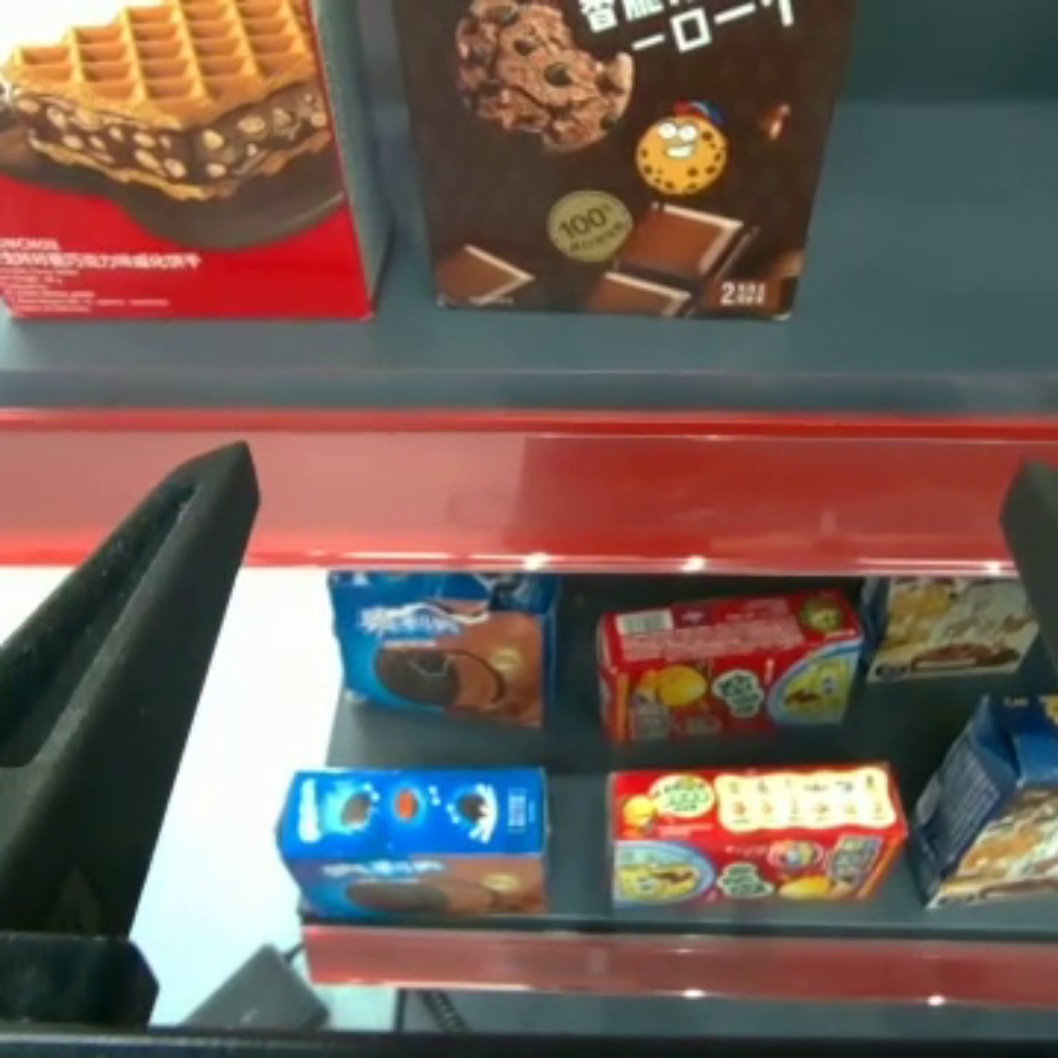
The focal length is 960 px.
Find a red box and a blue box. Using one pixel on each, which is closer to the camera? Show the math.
Red box: at (730, 662), depth ≈ 53.0 cm
Blue box: at (412, 839), depth ≈ 47.0 cm
Depths: 47.0 < 53.0
Closer to the camera: blue box
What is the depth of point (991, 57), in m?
0.303
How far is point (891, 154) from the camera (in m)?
0.284
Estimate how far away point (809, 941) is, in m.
0.503
